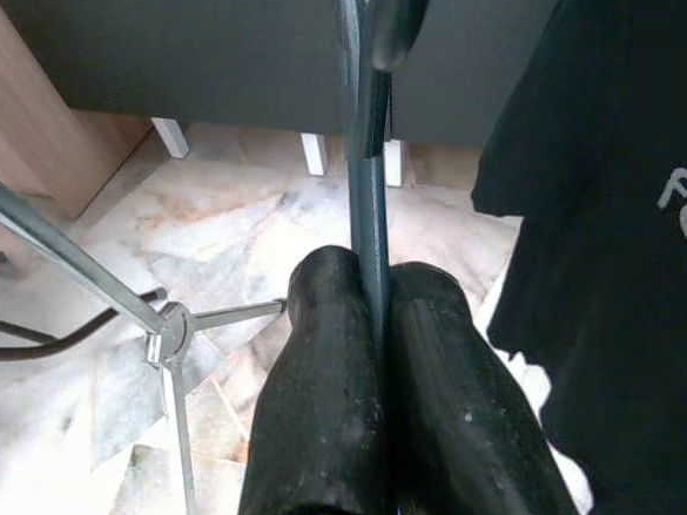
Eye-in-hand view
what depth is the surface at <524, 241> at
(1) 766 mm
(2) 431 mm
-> 2
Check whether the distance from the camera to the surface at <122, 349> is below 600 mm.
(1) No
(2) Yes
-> 1
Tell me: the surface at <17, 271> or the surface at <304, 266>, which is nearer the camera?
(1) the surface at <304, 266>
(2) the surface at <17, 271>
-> 1
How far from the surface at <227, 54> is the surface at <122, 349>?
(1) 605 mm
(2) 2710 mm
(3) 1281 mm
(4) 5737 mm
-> 1
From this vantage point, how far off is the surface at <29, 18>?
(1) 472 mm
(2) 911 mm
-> 2
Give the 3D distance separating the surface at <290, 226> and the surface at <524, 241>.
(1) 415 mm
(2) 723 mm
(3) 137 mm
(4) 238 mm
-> 2
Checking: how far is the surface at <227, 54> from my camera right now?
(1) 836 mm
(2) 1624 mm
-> 1
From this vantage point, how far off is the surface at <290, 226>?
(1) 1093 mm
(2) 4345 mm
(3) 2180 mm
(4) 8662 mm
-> 1
